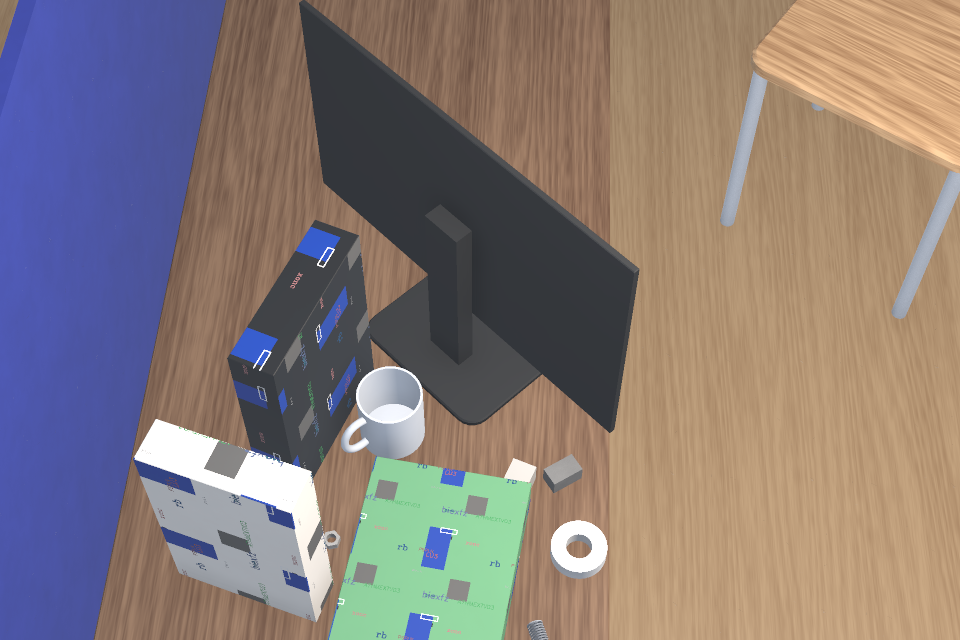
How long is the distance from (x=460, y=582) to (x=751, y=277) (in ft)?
4.345

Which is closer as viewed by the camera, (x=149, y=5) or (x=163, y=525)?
(x=163, y=525)

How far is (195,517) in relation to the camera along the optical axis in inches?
63.55

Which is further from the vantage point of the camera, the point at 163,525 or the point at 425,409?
the point at 425,409

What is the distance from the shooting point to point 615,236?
2.913 meters

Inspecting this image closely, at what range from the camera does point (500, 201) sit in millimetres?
1629

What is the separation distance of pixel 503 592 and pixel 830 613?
960mm

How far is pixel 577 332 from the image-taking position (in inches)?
66.06

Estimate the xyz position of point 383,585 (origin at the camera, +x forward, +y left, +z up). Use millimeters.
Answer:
(1717, 113, -311)

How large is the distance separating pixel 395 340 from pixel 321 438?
0.197 meters

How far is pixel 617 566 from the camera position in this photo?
2.517 metres

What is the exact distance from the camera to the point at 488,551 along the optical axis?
1741 millimetres

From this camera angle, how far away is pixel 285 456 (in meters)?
1.750

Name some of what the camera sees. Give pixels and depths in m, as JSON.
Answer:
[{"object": "box", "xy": [237, 518], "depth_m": 1.572}]

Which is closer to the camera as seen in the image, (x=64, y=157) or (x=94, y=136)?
(x=64, y=157)

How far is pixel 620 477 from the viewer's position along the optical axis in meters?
2.613

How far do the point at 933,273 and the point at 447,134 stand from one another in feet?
5.069

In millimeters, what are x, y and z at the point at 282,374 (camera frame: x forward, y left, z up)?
(1617, 218, -60)
